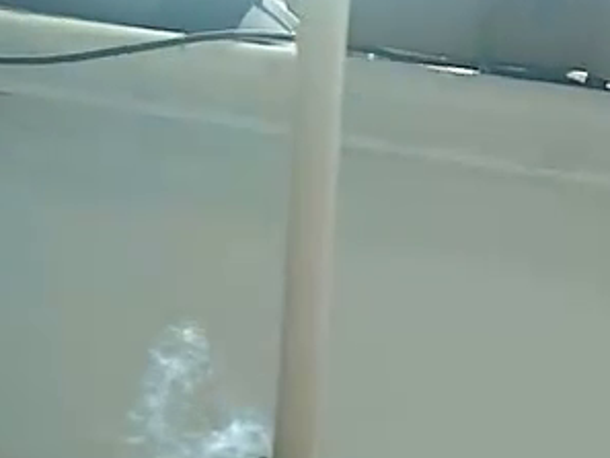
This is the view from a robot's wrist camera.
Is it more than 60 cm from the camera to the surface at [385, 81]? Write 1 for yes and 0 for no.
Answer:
0
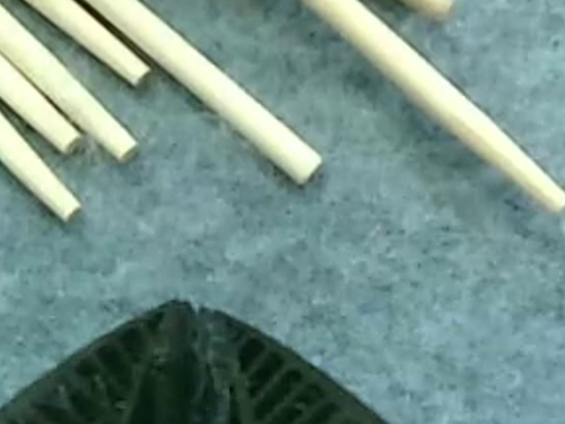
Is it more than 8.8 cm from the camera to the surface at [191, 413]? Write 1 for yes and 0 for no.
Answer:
1
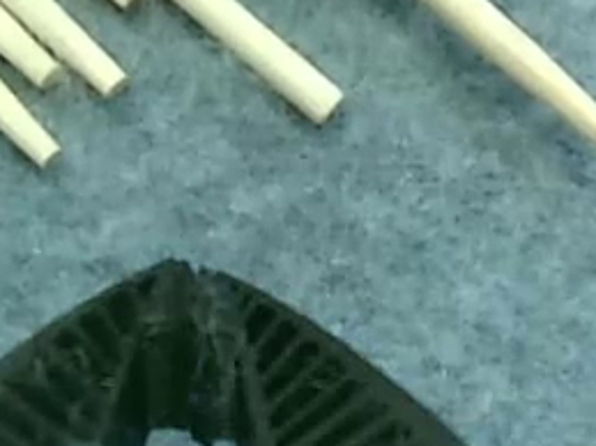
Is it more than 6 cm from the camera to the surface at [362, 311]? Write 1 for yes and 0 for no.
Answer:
1
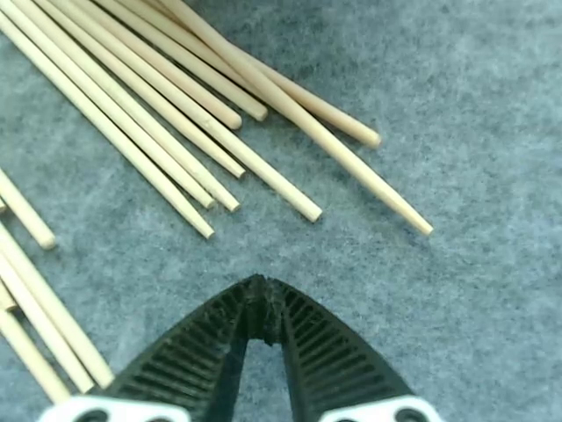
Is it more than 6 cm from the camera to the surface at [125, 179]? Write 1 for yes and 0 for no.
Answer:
1
